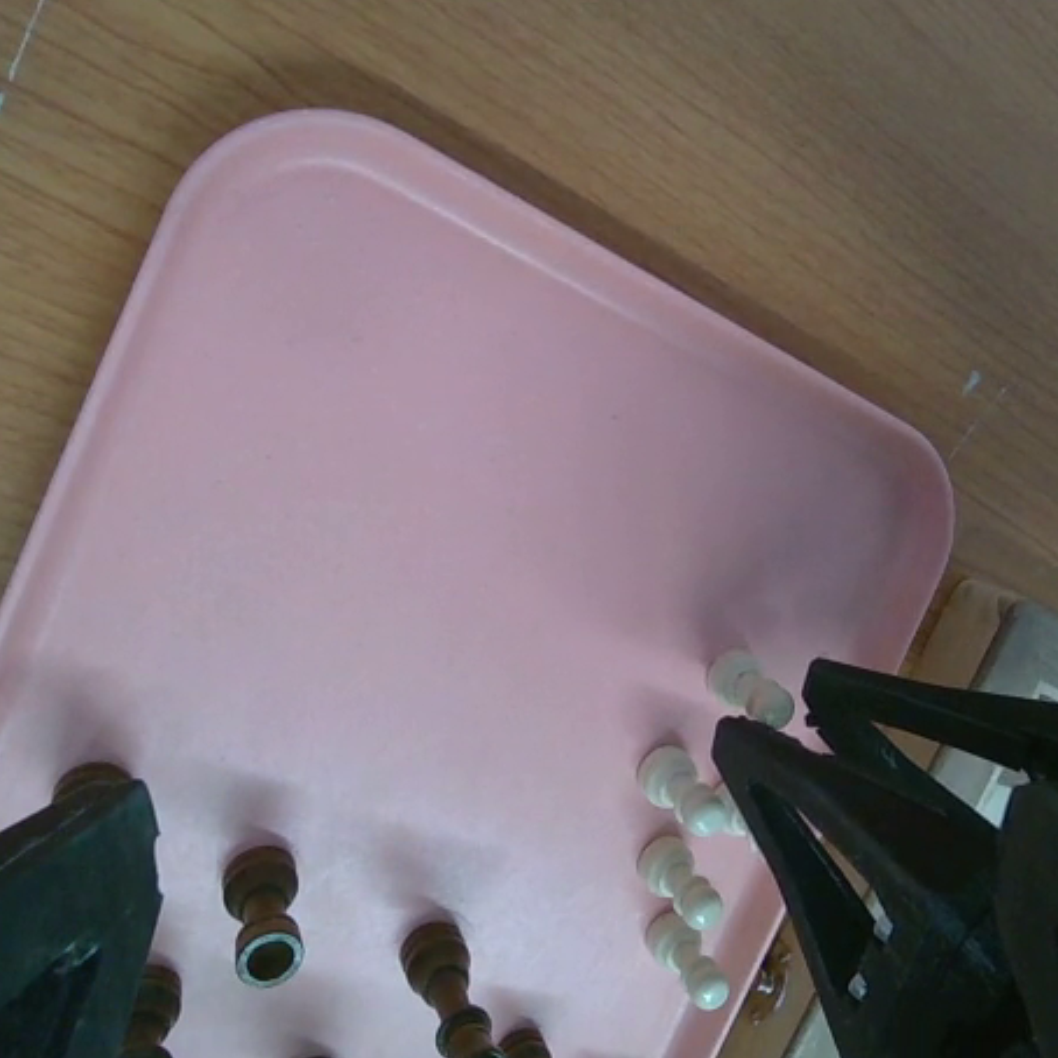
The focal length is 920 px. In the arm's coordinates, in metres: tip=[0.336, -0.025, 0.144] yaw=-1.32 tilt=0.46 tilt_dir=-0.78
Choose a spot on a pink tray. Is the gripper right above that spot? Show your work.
Pink tray: at (422, 504)
Going straight down, the gripper lands at: (360, 557)
Error right in the picture: about 0.014 m
Error up in the picture: about 0.012 m
Picture right, in the arm's axes = (cos(yaw), sin(yaw)) = (cos(-1.32), sin(-1.32)) = (0.248, -0.969)
Picture up, in the arm's axes = (-sin(yaw), cos(yaw)) = (0.969, 0.248)
Move = error right * picture right + error up * picture up = 0.014 * (0.248, -0.969) + 0.012 * (0.969, 0.248) = (0.015, -0.011) m
Target = tip + move = (0.336, -0.025) + (0.015, -0.011) = (0.351, -0.036) m
Distance to move = sqrt(0.015^2 + (-0.011)^2) = 0.019 m
Lined up (within 0.02 m)? 0.019 < 0.02, so yes
